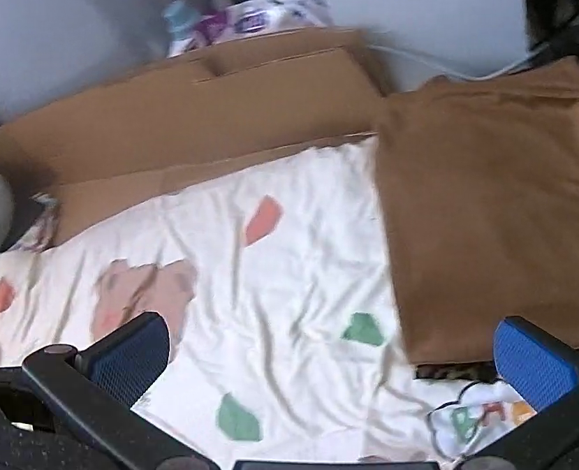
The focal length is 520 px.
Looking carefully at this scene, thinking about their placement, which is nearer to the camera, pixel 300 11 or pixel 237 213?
pixel 300 11

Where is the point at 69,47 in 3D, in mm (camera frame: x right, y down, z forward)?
(-360, -292, 745)

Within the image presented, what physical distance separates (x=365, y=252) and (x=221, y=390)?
264 millimetres

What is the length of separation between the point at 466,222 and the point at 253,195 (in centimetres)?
36.2

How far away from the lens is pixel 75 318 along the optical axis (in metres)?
0.832

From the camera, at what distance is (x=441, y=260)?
0.521 meters

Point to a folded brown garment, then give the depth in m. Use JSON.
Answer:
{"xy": [499, 204], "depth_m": 0.509}

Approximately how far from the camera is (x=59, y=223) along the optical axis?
1010 mm

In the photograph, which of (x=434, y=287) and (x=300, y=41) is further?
(x=300, y=41)

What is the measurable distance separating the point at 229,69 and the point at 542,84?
1.335ft

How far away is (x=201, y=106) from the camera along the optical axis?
2.460 ft

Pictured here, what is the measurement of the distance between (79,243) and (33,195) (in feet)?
0.780

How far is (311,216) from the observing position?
0.723 metres

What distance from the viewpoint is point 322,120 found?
28.67 inches

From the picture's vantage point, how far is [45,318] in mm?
858

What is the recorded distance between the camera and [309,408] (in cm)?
60.9

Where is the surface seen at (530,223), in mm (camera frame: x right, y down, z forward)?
(247, -9, 496)

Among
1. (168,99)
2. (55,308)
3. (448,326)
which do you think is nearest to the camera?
(448,326)
